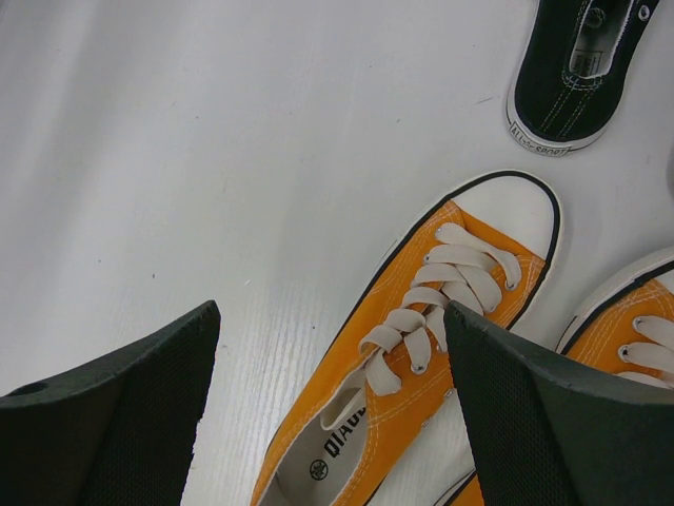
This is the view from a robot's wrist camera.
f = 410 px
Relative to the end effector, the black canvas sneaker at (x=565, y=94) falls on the right.
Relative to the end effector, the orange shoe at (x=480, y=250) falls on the right.
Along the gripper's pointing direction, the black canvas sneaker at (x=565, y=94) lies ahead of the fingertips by 12.2 cm.
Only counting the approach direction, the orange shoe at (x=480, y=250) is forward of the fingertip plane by 6.5 cm.
